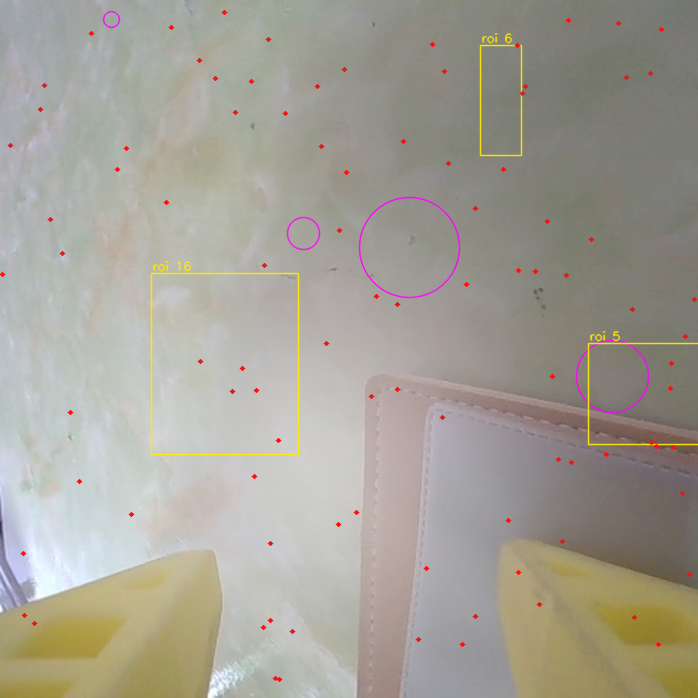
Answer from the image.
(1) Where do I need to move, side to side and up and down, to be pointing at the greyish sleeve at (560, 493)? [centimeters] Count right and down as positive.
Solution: (3.2, -1.3)
